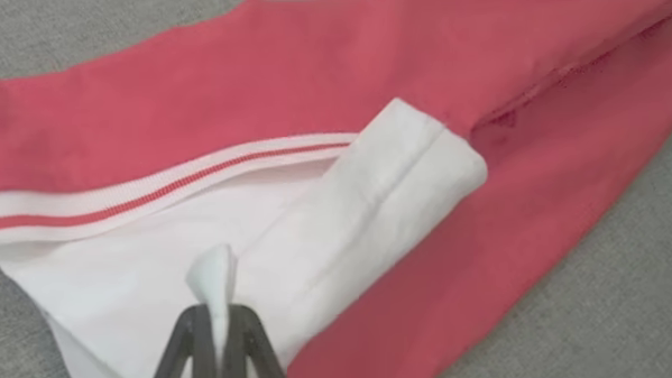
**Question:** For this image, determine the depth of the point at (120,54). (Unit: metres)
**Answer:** 0.207 metres from the camera.

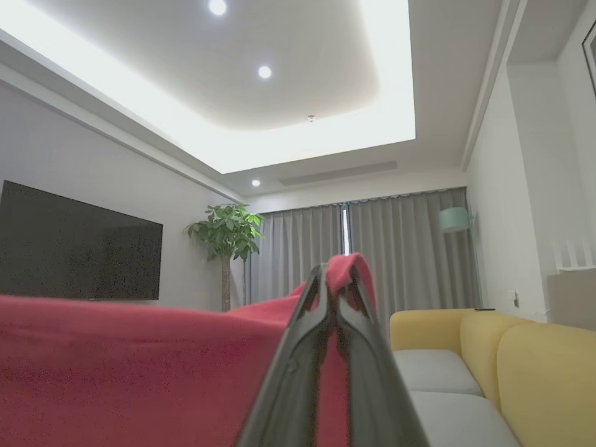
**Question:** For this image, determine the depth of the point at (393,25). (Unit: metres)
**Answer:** 1.975 metres from the camera.

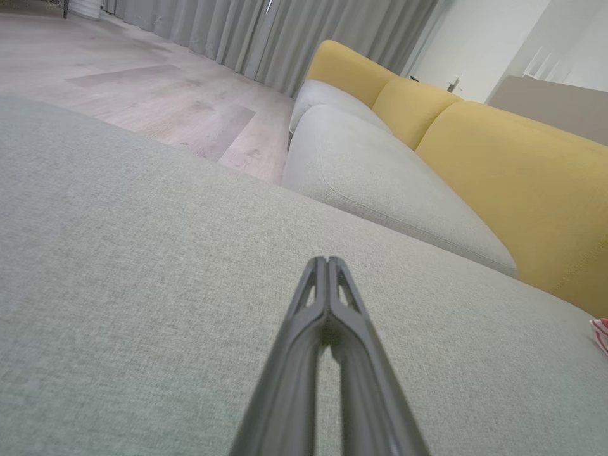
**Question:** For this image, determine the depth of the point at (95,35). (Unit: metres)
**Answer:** 2.124 metres from the camera.

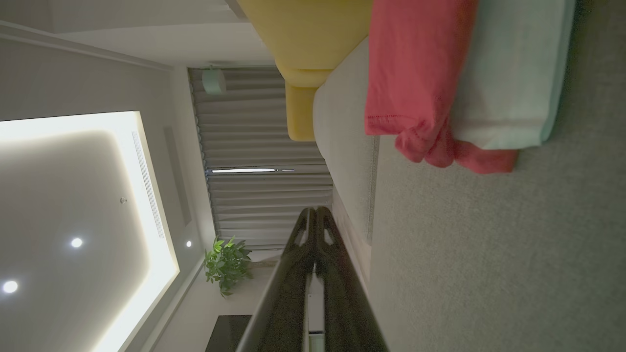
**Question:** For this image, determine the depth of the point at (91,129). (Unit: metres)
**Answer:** 2.196 metres from the camera.

